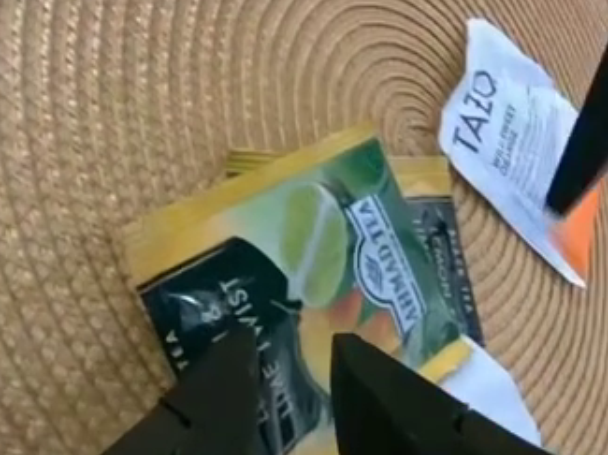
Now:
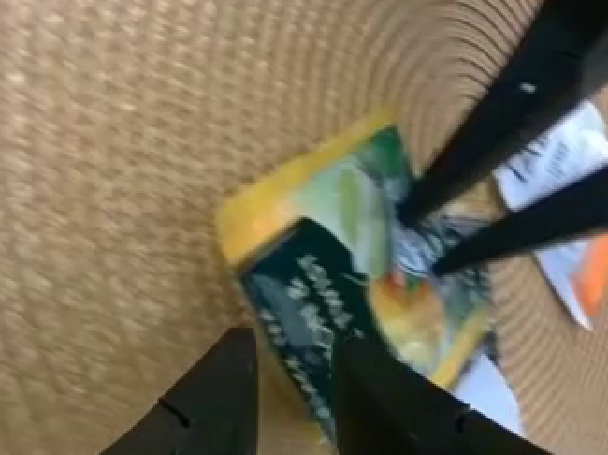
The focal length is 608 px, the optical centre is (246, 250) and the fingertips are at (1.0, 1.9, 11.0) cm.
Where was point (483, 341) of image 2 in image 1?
[463, 322]
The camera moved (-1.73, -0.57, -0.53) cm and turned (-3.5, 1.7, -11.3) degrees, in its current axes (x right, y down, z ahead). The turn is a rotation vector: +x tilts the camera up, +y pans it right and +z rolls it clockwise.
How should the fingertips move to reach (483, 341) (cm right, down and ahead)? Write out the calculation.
Match in image 1: (463, 322)
Lens distortion: small
Corrected for the turn = (463, 322) rotated by (3.5, -1.7, 11.3) degrees = (427, 323)
Disparity in x = 427 − 483 = -56 px
Pixels from centre = 427 − 246 = 181 px
Depth = (focal length × move right − pixels from centre × move ahead) ÷ disparity = (608 × (-1.73) − 181 × (-0.53)) ÷ (-56) = (-1051.84 − (-95.93)) ÷ (-56) = -955.91 ÷ (-56) = 17.1 cm
Right of the camera = (x − centre x) × depth ÷ focal length = (483 − 246) × 17.1 ÷ 608 = 6.7 cm
Down from the camera = (y − centre y) × depth ÷ focal length = (341 − 250) × 17.1 ÷ 608 = 2.6 cm
From the fingertips = (right, down, depth) − fingertips = (6.7, 2.6, 17.1) − (1.0, 1.9, 11.0) = (5.7, 0.7, 6.1) cm
If I closed now, would that point be between the fingertips? no
